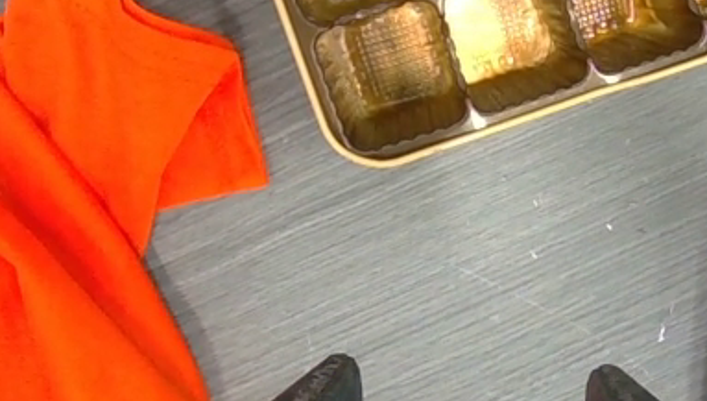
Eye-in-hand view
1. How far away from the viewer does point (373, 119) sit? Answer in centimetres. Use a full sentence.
The depth of point (373, 119) is 28.8 centimetres.
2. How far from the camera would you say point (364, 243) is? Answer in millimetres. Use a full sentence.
The distance from the camera to point (364, 243) is 332 millimetres.
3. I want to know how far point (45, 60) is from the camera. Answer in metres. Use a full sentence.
The range from the camera to point (45, 60) is 0.299 metres.
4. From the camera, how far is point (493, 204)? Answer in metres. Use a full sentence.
The depth of point (493, 204) is 0.328 metres.
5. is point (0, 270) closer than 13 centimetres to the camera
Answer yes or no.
no
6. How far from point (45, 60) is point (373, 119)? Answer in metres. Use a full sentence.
Going straight from point (373, 119) to point (45, 60) covers 0.114 metres.
